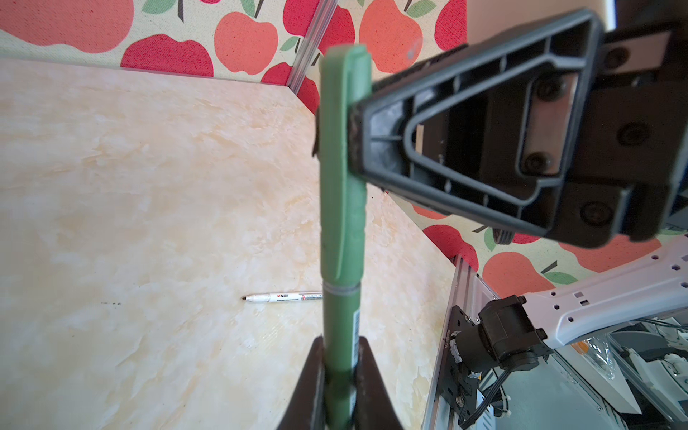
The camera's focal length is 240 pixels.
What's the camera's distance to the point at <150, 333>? Roughly 23.1 centimeters.
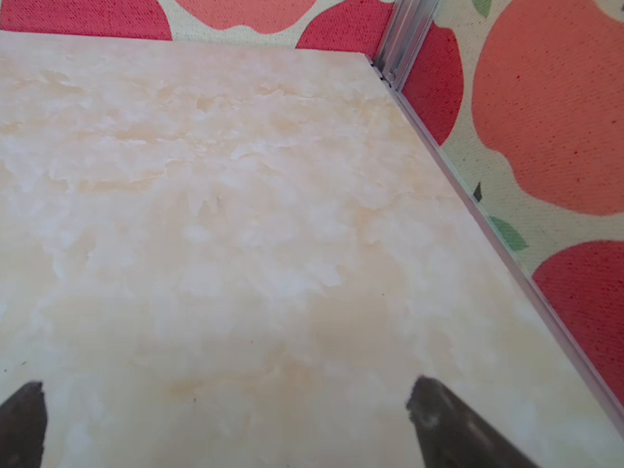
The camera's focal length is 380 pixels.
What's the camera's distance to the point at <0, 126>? Roughly 23.1 centimeters.
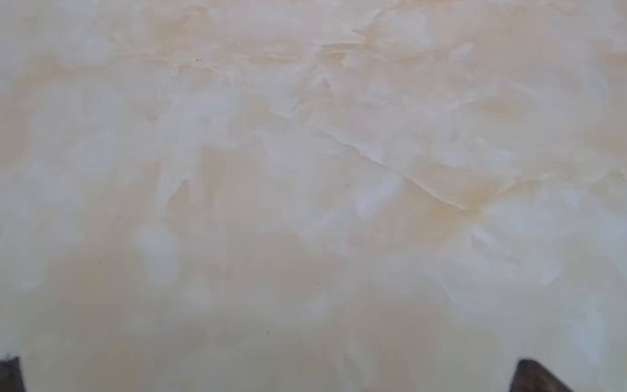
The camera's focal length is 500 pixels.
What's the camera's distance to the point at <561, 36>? Roughly 27.1 centimeters.
